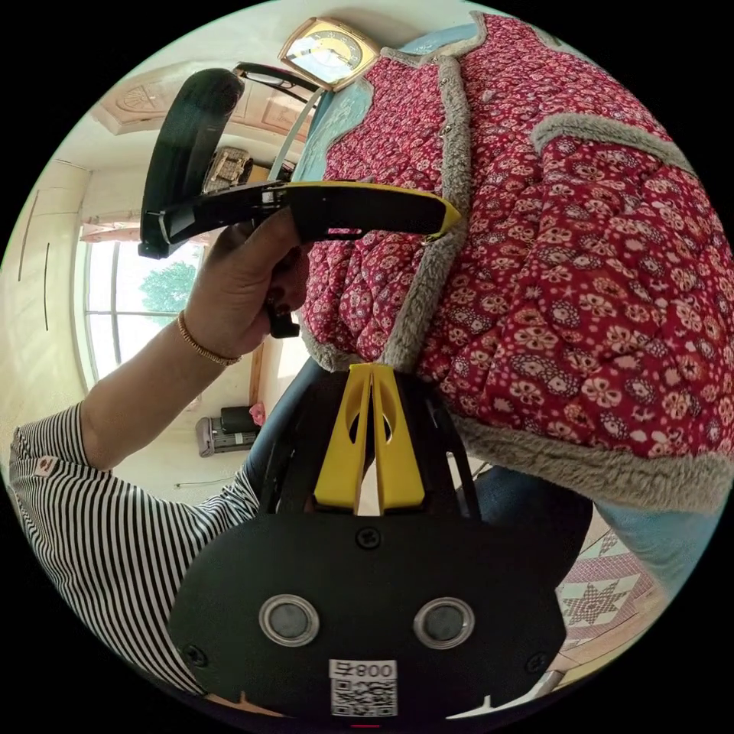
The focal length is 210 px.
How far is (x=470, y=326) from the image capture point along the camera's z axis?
14.8 cm

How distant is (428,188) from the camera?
0.173 metres

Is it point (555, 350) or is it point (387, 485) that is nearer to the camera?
point (387, 485)

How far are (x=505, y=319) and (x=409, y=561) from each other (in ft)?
0.490

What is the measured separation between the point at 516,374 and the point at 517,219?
124mm

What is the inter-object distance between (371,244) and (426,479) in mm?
246

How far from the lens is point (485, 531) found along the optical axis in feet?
0.143

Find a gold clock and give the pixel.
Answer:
(329, 50)

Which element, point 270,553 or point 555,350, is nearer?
point 270,553

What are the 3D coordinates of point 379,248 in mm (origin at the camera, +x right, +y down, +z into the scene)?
(11, -136, 212)

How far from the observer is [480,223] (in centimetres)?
14.5

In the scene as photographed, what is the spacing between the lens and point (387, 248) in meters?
0.203

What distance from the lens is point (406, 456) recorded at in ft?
0.234

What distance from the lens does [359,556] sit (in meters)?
0.040

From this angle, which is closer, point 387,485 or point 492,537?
point 492,537

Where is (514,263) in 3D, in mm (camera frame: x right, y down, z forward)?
(105, -79, 122)

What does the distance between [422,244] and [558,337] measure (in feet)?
0.472

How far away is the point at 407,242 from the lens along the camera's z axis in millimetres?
188
